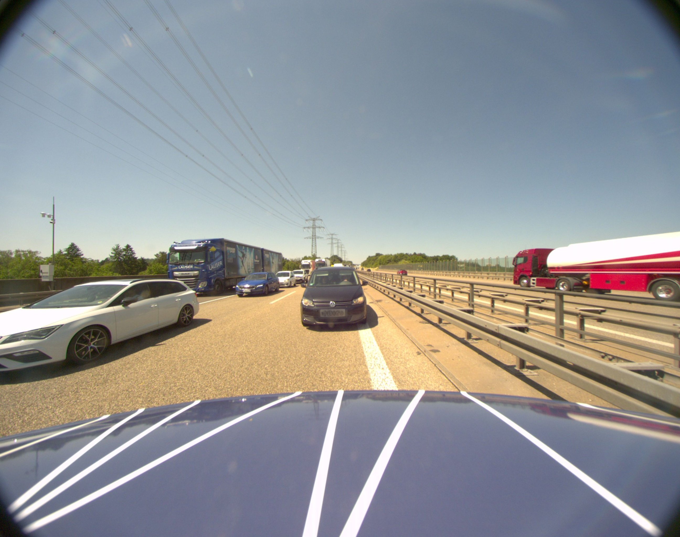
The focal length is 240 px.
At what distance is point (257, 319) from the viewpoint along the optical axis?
815cm

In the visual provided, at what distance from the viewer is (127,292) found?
5.25 m

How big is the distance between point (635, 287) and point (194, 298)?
66.7 ft

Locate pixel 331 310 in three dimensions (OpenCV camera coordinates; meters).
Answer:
(-0.23, 0.94, 5.78)

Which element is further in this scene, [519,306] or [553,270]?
[553,270]

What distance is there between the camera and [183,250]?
14.7 metres

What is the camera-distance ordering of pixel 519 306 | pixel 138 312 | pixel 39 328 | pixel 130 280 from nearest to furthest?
pixel 39 328, pixel 138 312, pixel 519 306, pixel 130 280

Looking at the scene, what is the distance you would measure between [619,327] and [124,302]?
9.84 m

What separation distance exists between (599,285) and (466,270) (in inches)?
1331

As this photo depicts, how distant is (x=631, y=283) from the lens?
12.5 m

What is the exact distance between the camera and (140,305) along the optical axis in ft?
18.0

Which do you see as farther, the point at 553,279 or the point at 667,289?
the point at 553,279

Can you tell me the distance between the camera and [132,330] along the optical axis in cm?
504

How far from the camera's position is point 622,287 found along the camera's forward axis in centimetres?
1346

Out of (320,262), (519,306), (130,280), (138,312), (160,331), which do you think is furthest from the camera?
(320,262)

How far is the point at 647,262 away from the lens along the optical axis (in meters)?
11.9

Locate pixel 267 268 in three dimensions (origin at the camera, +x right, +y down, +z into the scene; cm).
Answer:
(-814, -30, 2647)

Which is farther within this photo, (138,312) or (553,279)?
(553,279)

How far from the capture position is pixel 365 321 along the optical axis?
613 centimetres

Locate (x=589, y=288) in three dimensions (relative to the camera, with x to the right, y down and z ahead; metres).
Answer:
(15.22, 1.07, 14.63)

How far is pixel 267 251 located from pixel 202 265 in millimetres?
12058

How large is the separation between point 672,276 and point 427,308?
14555mm

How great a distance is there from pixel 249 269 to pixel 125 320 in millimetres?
16889
